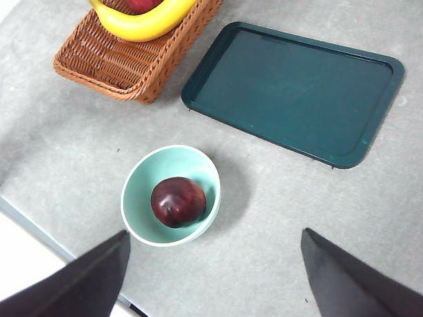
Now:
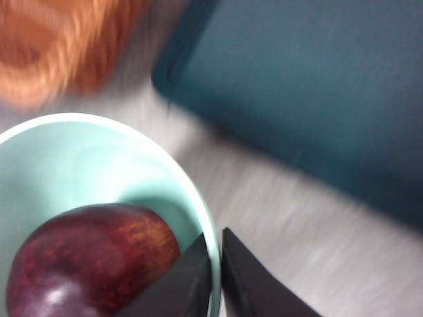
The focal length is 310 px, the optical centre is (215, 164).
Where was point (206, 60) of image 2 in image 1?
[209, 88]
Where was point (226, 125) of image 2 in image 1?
[218, 117]
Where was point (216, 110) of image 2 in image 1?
[213, 111]
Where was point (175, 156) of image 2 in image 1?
[191, 133]
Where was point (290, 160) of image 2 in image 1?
[247, 132]
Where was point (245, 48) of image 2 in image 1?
[229, 82]
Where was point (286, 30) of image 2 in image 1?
[249, 74]
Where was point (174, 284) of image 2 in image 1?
on the gripper
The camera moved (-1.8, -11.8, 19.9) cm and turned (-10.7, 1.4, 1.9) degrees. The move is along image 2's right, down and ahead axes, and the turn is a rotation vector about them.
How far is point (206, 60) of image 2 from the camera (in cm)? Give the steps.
In image 1: (209, 88)
Lens distortion: small
With the camera's turn undone = (209, 88) rotated by (10.7, -1.4, -1.9) degrees = (197, 23)
Parallax in y = 23 - 60 = -37 px
Pixels from centre = 23 - 164 = -141 px
Depth = (focal length * move down - pixels from centre * move ahead) / parallax = (310 * (-11.8) - (-141) * 19.9) / (-37) = (-3658 - (-2805.9)) / (-37) = -852.1 / (-37) = 23.0 cm
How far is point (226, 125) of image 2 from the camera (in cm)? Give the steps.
In image 1: (218, 117)
Lens distortion: small
With the camera's turn undone = (218, 117) rotated by (10.7, -1.4, -1.9) degrees = (208, 55)
Parallax in y = 55 - 125 = -70 px
Pixels from centre = 55 - 164 = -109 px
Depth = (focal length * move down - pixels from centre * move ahead) / parallax = (310 * (-11.8) - (-109) * 19.9) / (-70) = (-3658 - (-2169.1)) / (-70) = -1488.9 / (-70) = 21.3 cm
